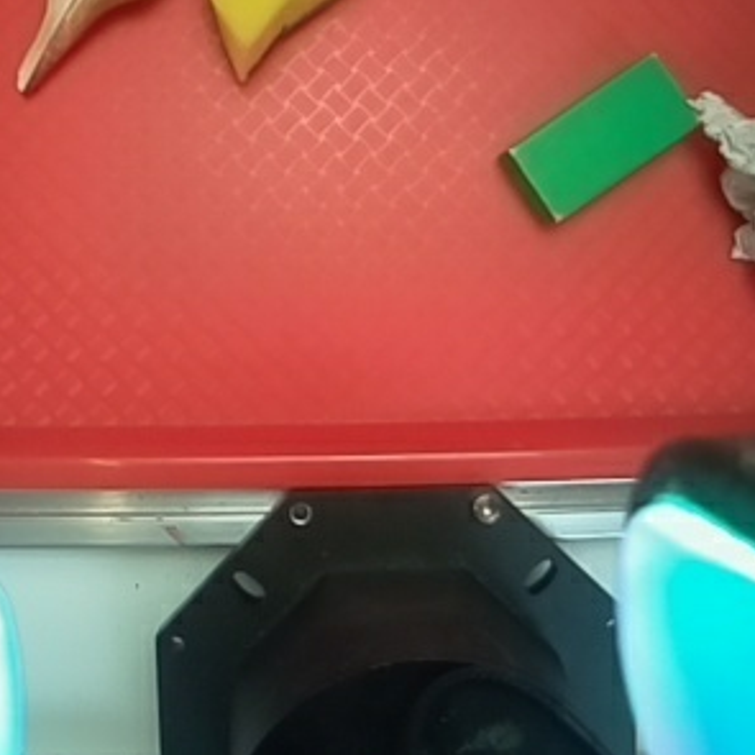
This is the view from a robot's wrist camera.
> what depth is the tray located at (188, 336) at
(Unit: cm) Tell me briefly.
I'd say 29.4 centimetres.
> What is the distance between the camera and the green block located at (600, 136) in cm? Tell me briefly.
29.2 centimetres, roughly.
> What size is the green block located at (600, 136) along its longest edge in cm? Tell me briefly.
6.7 centimetres end to end.
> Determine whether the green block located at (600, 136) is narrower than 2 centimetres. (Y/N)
N.
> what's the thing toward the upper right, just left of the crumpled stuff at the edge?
it's a green rectangular block.
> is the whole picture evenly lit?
no, there's a brighter glare on the textured red surface near the top and the bottom middle is quite dark.
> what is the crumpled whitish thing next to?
the green block
